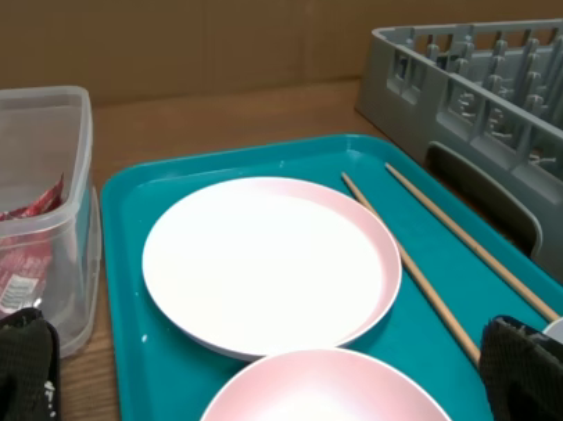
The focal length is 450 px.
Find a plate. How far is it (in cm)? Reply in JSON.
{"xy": [273, 267], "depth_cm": 34.0}
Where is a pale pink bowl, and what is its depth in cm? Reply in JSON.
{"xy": [332, 385], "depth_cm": 22.8}
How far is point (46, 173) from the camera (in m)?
0.389
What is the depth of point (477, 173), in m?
0.413
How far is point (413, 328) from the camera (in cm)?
30.3
